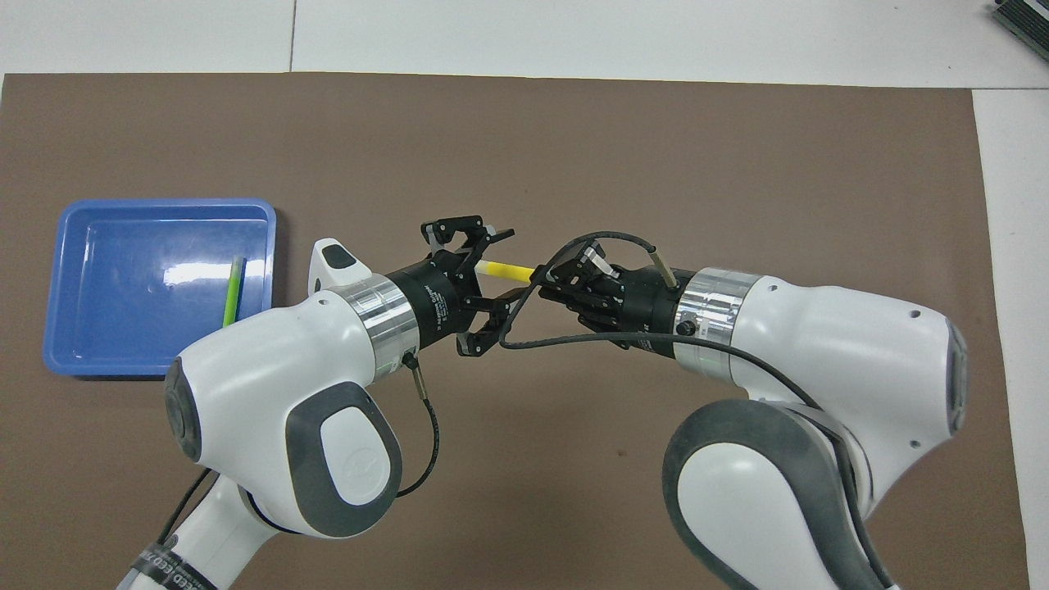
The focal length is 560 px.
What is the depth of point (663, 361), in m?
0.870
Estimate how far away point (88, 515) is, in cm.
82.0
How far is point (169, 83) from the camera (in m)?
0.930
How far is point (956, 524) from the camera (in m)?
0.846
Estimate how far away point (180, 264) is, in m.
0.885
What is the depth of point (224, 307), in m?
0.856
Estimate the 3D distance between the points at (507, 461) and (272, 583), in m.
0.380
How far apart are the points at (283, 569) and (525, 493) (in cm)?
36.7
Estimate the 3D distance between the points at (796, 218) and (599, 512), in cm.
55.6
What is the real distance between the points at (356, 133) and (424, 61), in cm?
16.4
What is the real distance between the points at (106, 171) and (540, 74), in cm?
71.8
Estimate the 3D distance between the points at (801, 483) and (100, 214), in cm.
103.0
